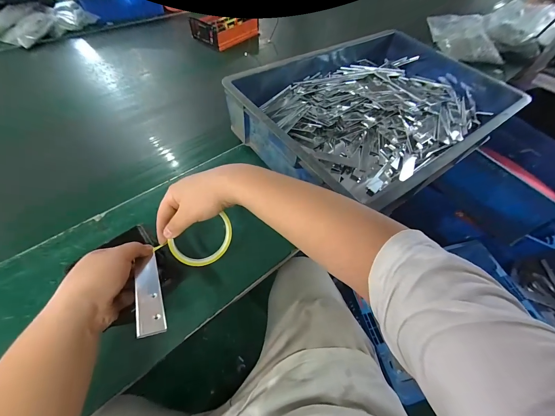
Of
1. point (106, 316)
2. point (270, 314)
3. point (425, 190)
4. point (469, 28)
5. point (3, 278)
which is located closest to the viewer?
point (106, 316)

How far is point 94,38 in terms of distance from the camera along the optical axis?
3.112ft

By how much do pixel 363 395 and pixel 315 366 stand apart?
0.266ft

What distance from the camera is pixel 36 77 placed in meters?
0.876

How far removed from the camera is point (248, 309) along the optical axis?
1.048 m

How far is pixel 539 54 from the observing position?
40.59 inches

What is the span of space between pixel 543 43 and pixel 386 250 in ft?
4.583

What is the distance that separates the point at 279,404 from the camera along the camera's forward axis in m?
0.396

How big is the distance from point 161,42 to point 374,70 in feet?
2.667

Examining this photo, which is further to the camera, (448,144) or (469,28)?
(469,28)

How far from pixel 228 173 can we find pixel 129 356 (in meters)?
0.304

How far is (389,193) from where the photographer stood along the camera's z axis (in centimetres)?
40.5

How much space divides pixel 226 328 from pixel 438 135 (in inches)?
39.40

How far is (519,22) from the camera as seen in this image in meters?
1.072

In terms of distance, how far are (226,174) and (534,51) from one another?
146.1 centimetres

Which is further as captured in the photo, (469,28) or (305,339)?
(469,28)

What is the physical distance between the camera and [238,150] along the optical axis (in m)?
0.592

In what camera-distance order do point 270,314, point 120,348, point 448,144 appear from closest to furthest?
point 120,348, point 448,144, point 270,314

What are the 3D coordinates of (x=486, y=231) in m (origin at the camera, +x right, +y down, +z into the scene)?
(0.932, 0.104, 1.137)

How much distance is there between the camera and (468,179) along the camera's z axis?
1.103 m

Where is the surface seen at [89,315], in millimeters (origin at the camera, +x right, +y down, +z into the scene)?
(-189, 107, 255)

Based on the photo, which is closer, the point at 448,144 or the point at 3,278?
the point at 3,278

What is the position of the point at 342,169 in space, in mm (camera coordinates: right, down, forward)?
(150, -91, 588)
